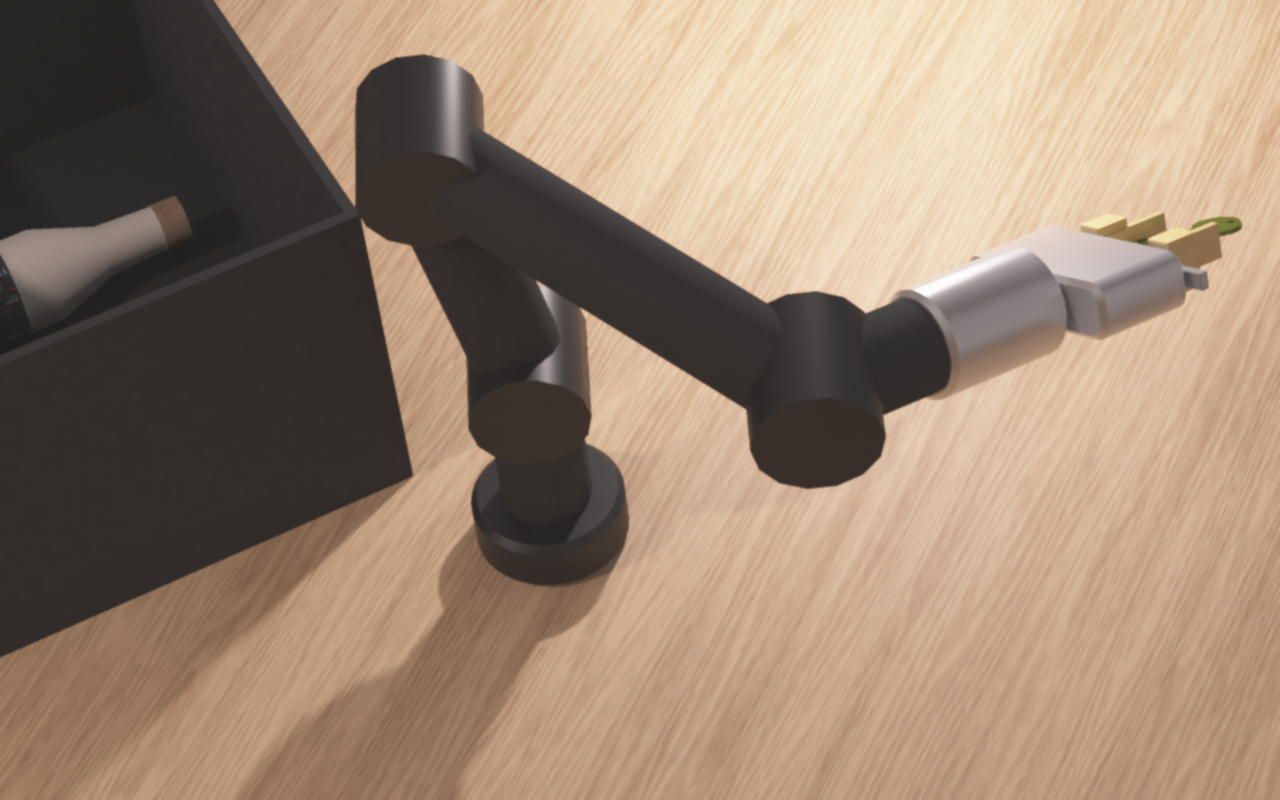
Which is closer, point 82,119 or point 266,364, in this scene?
point 266,364

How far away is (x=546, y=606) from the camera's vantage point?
2169mm

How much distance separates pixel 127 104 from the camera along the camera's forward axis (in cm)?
248.3

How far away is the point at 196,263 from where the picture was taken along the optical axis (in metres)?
2.380

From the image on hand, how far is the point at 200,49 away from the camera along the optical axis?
2.281 m

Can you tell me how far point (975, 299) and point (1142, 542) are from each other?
280 mm

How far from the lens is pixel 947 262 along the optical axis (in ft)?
7.629

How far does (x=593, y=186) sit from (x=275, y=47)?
0.263 metres

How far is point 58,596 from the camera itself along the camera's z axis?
7.117 ft

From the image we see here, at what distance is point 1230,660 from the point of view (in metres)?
2.098

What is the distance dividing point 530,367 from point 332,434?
17.6 cm

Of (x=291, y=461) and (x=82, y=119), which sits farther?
(x=82, y=119)

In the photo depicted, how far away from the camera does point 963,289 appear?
194.6cm

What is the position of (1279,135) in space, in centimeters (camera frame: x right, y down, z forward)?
(40.3, -16.7, 237.4)

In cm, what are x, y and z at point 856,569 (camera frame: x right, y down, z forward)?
(12.4, 9.7, 216.6)

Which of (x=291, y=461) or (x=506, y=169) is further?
(x=291, y=461)

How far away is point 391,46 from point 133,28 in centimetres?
17.5
